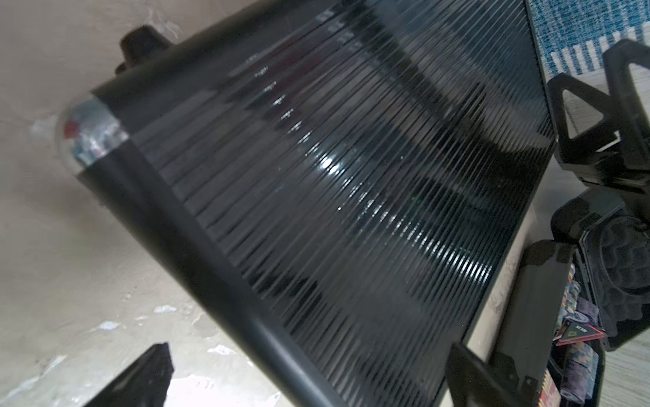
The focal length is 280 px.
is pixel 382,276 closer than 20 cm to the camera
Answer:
Yes
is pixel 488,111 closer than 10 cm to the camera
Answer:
No
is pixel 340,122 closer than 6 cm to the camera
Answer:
No
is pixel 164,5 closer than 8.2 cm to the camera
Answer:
No
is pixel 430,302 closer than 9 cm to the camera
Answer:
No
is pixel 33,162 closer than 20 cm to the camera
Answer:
Yes
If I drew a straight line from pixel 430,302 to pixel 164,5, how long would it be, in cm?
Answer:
19.8
